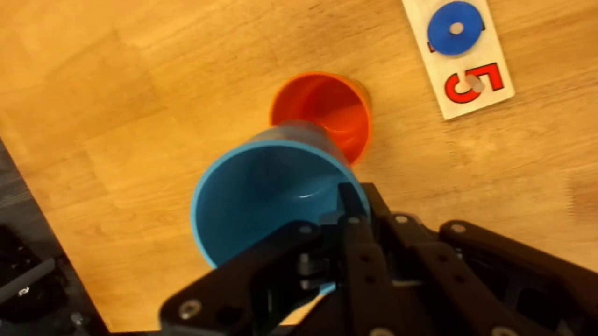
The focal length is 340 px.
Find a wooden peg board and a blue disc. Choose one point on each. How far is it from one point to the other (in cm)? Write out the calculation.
Wooden peg board: at (482, 63), depth: about 27.1 cm
Blue disc: at (451, 43), depth: about 26.5 cm
Difference in the image plane: about 3.1 cm
Depth difference = 27.1 - 26.5 = 0.6 cm
Distance = sqrt(difference in the image plane^2 + depth difference^2) = sqrt(3.1^2 + 0.6^2) = 3.2 cm
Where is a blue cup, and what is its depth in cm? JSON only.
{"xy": [268, 185], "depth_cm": 22.7}
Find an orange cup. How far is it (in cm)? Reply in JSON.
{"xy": [320, 98], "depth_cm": 30.8}
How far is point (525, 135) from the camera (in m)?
0.290
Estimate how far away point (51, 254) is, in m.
1.795
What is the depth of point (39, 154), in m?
0.486
